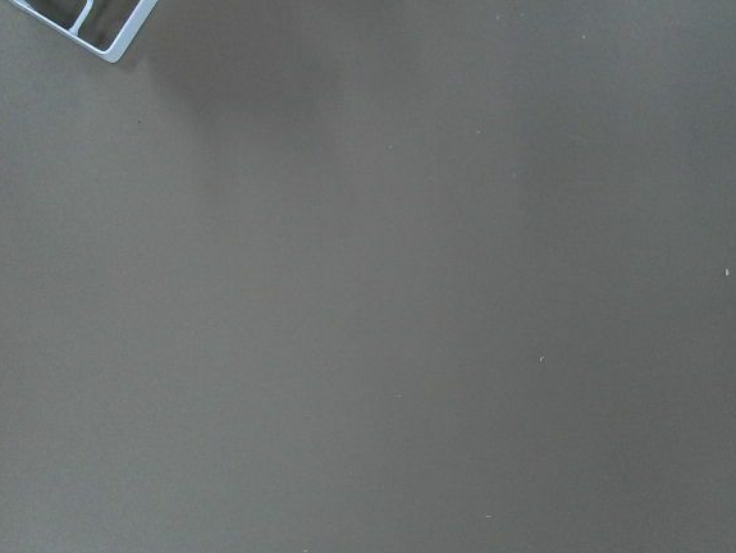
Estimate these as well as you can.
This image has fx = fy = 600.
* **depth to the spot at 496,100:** 371 mm
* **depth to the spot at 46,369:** 354 mm
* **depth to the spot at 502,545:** 364 mm
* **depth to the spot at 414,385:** 364 mm
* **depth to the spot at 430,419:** 364 mm
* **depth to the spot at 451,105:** 370 mm
